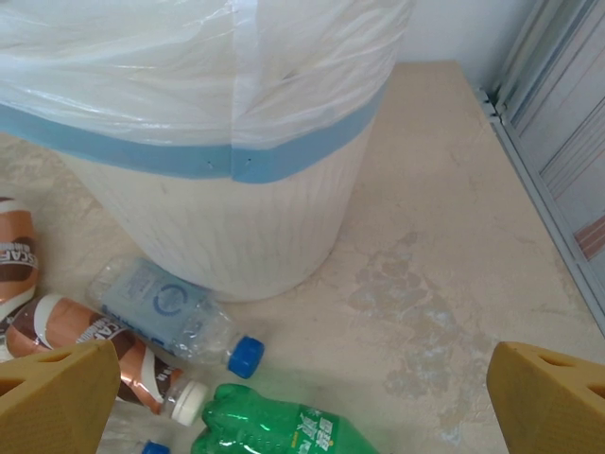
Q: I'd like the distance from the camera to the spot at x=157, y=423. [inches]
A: 11.8 in, roughly.
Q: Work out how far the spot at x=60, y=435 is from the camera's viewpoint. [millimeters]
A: Looks like 74 mm.
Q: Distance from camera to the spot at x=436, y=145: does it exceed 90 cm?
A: No
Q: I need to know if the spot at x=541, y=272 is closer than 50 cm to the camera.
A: Yes
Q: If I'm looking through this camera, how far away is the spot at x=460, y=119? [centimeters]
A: Close to 51.8 cm.
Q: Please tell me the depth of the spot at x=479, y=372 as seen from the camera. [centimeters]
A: Somewhere near 33.8 cm.
